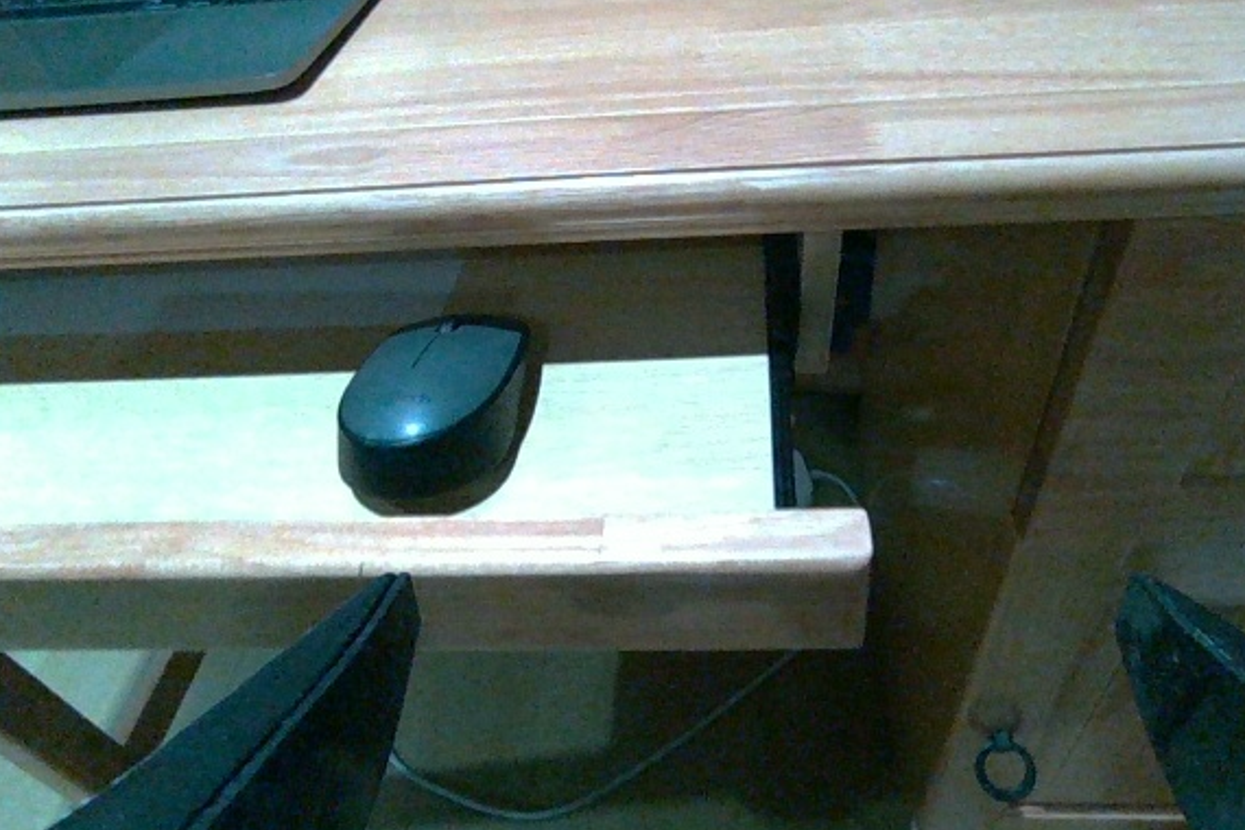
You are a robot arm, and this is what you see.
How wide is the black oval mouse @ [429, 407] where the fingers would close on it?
approximately 5.9 cm

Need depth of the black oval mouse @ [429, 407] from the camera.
approximately 28.2 cm

